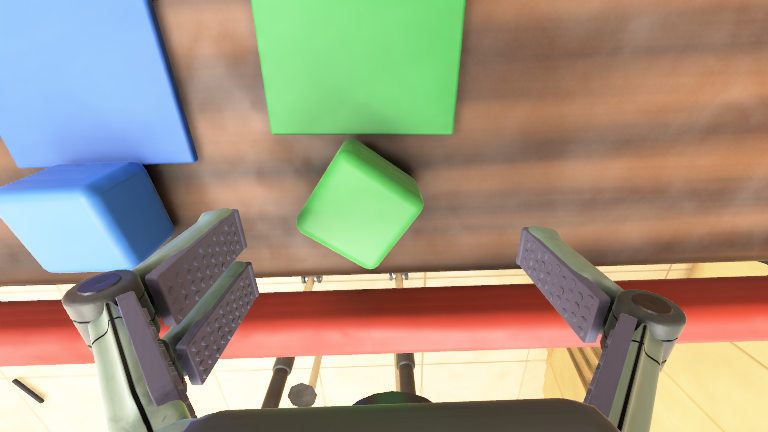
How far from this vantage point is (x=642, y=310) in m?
0.079

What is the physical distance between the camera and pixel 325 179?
136 millimetres

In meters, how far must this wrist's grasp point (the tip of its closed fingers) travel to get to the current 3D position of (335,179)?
0.039

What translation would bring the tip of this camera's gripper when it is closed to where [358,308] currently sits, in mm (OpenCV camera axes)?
(-16, 43, 52)

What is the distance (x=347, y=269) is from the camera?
8.00 inches

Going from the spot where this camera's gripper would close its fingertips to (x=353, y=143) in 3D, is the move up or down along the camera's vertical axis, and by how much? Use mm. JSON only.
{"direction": "up", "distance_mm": 52}

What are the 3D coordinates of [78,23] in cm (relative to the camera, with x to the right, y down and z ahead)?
(-14.3, -9.0, 13.7)

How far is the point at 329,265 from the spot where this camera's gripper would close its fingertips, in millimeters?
80

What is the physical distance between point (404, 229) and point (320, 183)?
0.153ft

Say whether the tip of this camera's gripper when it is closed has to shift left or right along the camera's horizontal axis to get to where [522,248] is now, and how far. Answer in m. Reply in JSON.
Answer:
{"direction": "right", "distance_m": 0.061}

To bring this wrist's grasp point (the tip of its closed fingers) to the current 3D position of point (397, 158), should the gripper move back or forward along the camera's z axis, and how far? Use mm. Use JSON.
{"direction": "forward", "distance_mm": 39}

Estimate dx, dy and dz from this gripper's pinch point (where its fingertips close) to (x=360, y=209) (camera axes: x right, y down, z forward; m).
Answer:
(-0.011, -0.018, 0.008)

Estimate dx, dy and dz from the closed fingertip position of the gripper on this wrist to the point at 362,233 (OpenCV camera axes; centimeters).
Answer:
(-1.1, -0.6, 1.4)

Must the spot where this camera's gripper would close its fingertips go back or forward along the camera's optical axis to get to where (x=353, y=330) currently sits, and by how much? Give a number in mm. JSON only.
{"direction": "forward", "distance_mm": 42}

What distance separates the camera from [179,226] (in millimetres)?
187

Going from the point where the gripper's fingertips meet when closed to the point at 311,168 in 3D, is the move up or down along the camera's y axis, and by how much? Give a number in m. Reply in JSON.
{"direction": "up", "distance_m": 0.043}

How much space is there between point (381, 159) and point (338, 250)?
0.176 feet

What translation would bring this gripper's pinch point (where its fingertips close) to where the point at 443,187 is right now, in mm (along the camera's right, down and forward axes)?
(36, -32, 47)

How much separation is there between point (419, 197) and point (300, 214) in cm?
5.9

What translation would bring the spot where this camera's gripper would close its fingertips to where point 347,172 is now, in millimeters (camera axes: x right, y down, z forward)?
(-17, -35, 1)
